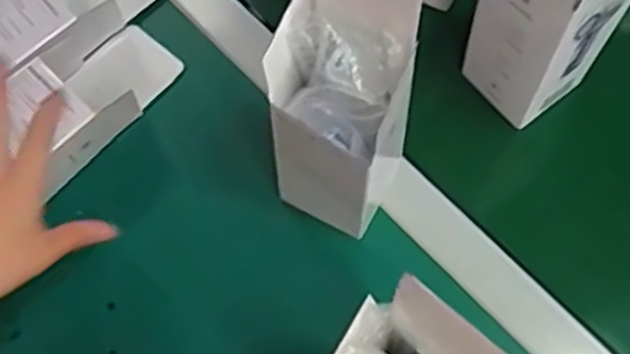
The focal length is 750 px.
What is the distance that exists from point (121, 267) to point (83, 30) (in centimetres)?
18.4

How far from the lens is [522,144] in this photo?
780 mm

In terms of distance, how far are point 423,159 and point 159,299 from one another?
1.155 feet

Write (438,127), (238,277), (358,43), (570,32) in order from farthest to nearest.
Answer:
(438,127)
(238,277)
(570,32)
(358,43)

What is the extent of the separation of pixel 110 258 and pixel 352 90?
25.4 centimetres

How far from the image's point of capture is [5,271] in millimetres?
456

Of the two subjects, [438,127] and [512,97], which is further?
[438,127]

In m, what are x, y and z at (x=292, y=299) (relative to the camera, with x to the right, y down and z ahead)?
(-0.017, 0.094, 0.579)

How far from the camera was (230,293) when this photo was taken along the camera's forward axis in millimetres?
569

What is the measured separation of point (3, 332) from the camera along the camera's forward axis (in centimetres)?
56.4

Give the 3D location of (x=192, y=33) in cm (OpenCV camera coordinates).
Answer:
(-10.7, -12.6, 66.6)

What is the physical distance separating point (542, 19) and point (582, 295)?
451mm

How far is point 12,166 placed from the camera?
0.463 metres

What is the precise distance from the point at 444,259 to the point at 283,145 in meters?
0.176

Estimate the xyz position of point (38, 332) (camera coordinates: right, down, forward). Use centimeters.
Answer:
(-20.2, 11.4, 56.3)

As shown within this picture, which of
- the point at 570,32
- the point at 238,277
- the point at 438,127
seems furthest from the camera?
the point at 438,127

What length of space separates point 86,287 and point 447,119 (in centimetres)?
40.0

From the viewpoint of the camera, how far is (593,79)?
731mm

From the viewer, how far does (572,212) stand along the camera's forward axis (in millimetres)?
798

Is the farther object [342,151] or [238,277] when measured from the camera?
[238,277]

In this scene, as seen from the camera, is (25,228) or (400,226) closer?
(25,228)

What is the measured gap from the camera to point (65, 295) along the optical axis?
0.570 meters

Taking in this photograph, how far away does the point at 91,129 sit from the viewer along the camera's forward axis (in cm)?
56.8
